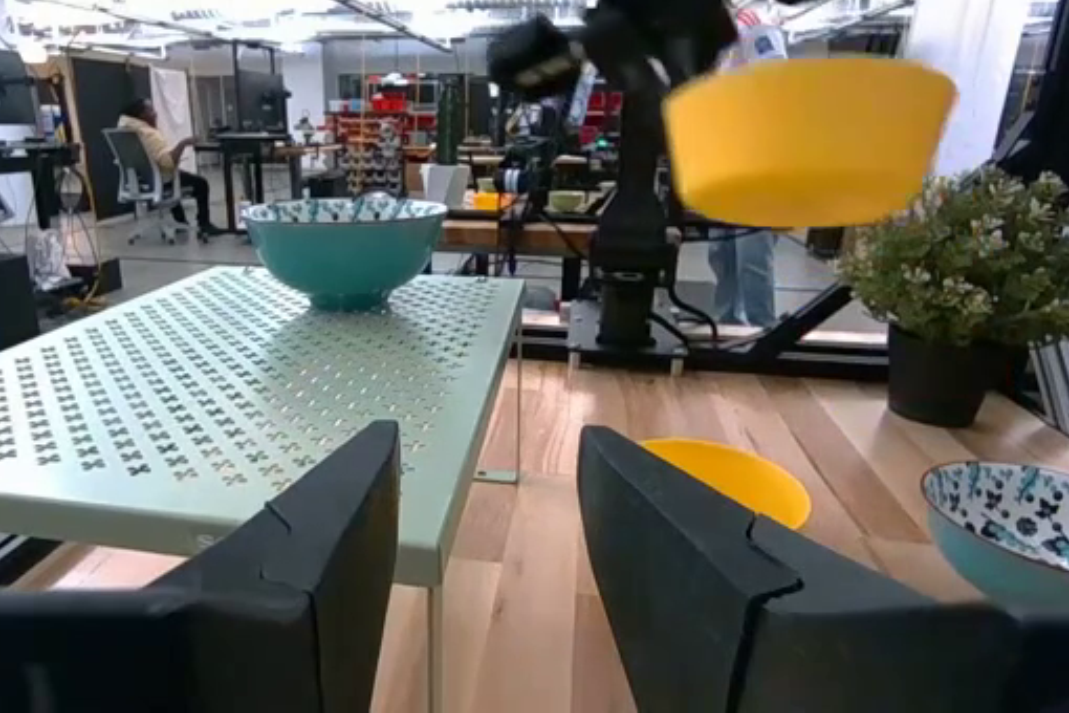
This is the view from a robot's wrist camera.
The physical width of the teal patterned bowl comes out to 0.100 m.
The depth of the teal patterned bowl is 0.370 m.
